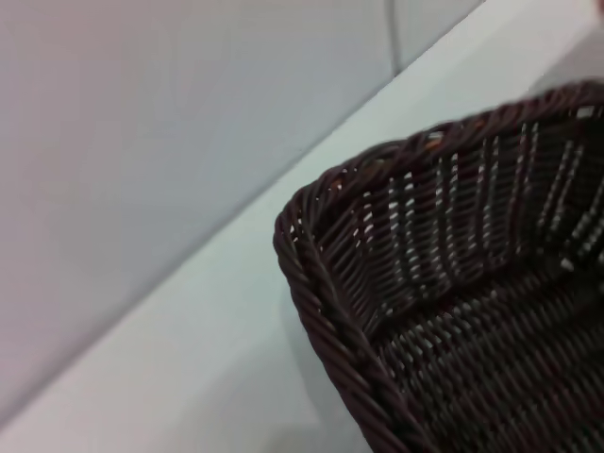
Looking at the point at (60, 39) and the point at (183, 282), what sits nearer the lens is the point at (60, 39).
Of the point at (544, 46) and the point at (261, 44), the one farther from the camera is the point at (544, 46).
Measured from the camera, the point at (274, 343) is 37.4 cm away.
